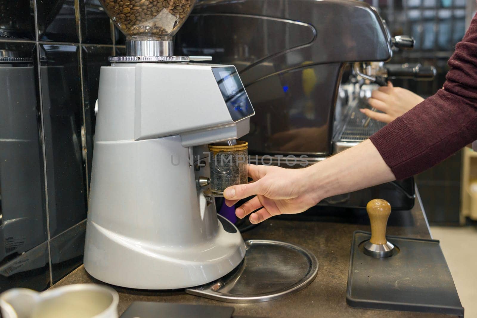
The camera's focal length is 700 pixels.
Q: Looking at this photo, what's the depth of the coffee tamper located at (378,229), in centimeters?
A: It's 109.1 cm away.
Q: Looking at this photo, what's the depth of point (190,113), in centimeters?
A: It's 91.0 cm away.
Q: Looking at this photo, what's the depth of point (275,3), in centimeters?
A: It's 115.7 cm away.
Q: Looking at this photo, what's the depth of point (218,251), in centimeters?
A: It's 98.3 cm away.
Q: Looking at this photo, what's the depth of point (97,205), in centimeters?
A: It's 96.3 cm away.
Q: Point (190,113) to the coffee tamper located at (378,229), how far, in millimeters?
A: I'd say 374 mm.
